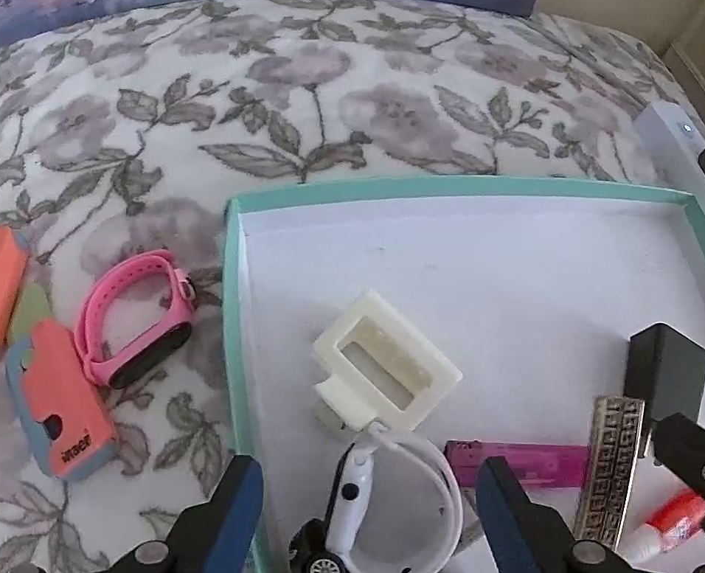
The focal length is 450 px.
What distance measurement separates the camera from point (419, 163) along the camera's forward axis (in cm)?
25.6

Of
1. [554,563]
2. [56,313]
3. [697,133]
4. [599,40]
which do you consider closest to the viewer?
[554,563]

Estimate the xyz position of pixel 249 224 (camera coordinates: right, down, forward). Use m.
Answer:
(-0.049, -0.030, 0.212)

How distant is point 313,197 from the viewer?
20.7cm

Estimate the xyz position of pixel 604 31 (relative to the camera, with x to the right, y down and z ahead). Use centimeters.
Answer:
(27.5, -30.0, 39.5)

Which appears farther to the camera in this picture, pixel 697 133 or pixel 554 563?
pixel 697 133

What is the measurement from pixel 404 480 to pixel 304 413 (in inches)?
2.32

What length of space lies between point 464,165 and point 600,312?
116mm

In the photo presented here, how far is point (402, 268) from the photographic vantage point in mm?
220

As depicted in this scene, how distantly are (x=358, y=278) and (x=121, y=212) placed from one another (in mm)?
135

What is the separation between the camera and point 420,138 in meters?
0.266

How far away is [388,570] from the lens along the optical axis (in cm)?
13.9

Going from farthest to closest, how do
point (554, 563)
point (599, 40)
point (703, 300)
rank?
1. point (599, 40)
2. point (703, 300)
3. point (554, 563)

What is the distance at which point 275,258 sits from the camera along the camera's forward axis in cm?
21.6

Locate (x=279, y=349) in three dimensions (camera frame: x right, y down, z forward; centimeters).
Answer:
(-3.2, 2.7, 19.7)

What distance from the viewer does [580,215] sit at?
0.249 meters

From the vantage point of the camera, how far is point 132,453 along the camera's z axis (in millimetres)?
171

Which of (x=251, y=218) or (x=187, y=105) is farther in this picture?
(x=187, y=105)

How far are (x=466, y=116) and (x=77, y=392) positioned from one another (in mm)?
274

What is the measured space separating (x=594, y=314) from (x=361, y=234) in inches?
5.20

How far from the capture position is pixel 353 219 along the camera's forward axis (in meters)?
0.226

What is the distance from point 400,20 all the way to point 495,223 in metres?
0.214
